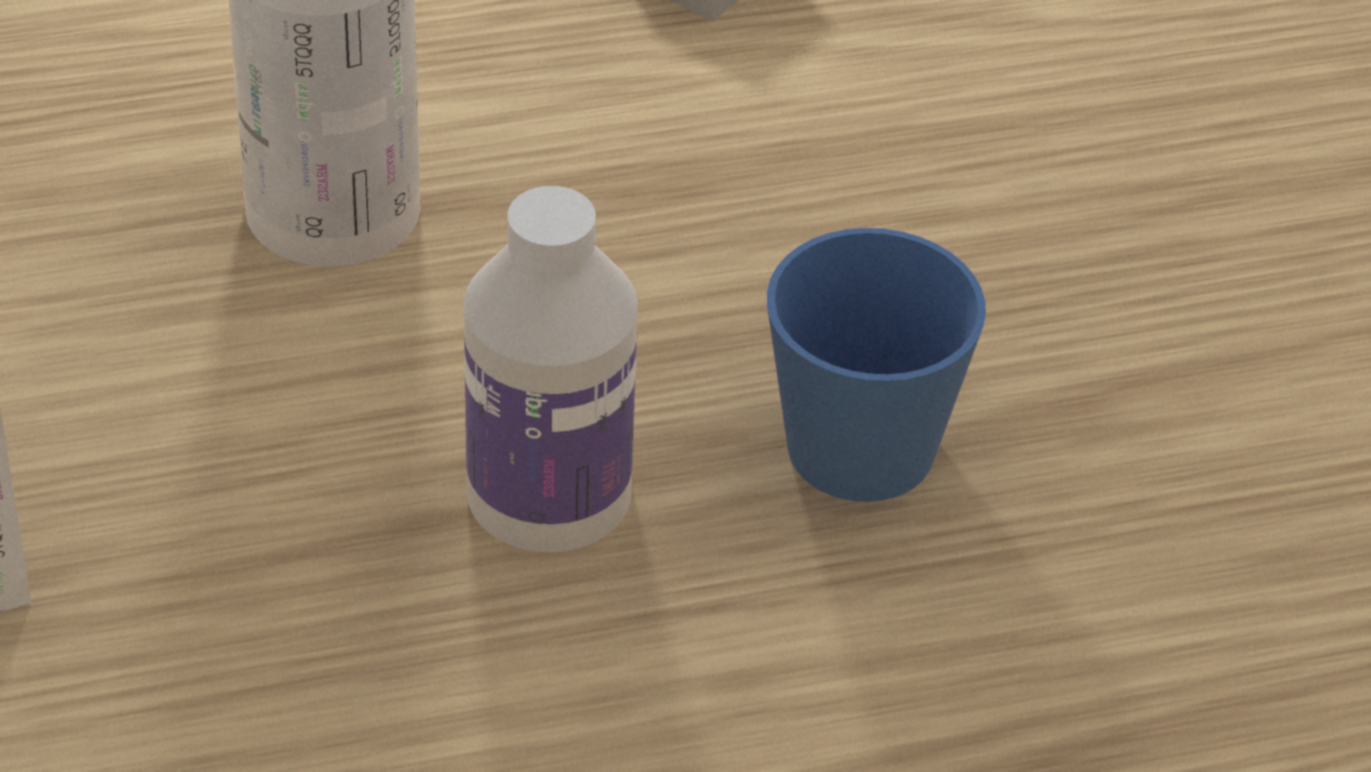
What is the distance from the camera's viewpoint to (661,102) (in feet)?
4.588

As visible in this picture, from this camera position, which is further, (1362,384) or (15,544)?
(1362,384)

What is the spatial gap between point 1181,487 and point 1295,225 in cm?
15.9

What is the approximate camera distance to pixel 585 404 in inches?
46.04

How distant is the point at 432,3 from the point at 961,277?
0.325m

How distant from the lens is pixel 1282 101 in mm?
1413

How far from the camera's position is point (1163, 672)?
119.0cm

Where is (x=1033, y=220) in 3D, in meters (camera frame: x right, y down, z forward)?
(0.140, -0.067, 1.355)

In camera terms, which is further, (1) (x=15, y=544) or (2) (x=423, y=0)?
(2) (x=423, y=0)

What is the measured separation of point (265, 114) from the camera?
4.181ft

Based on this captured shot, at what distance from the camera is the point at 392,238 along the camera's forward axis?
1326mm

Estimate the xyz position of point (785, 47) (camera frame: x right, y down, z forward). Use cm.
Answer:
(4.3, -14.4, 142.6)

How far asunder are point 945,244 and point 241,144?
28.2 centimetres

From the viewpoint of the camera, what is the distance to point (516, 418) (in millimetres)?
1174

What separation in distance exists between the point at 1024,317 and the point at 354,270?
0.264 metres

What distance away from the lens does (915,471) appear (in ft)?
4.062

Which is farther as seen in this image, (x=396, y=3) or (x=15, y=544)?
(x=396, y=3)

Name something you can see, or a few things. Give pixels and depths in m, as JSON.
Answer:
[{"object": "bottle", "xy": [549, 379], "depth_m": 1.157}]
